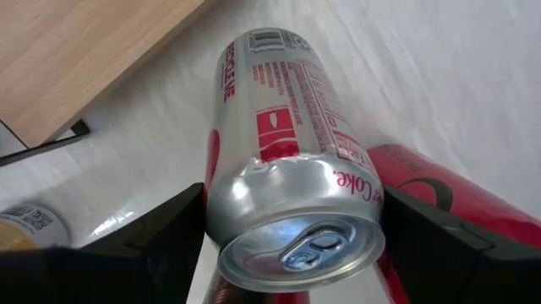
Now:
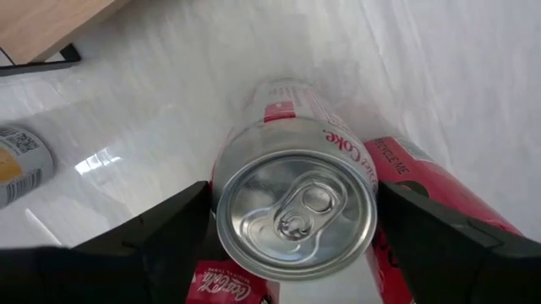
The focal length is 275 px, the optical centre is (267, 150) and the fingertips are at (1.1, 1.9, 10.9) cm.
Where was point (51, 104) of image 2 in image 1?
[64, 176]
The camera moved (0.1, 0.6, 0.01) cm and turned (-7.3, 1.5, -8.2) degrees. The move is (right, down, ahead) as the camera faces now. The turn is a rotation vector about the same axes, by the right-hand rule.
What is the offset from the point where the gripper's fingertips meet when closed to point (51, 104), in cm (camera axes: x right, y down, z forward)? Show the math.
In image 1: (64, 176)
Lens distortion: small
Corrected for the turn = (64, 176) rotated by (7.3, -1.5, 8.2) degrees = (53, 111)
Disparity in y = 111 - 104 = 7 px, too small to triangulate
Estimated depth ≈ 20.5 cm
Right of the camera ≈ -16.3 cm
Down from the camera ≈ -3.5 cm
Offset = (right, down, depth) - fingertips = (-16.3, -3.5, 20.5) - (1.1, 1.9, 10.9) = (-17.4, -5.4, 9.6) cm
Between the fingers? no
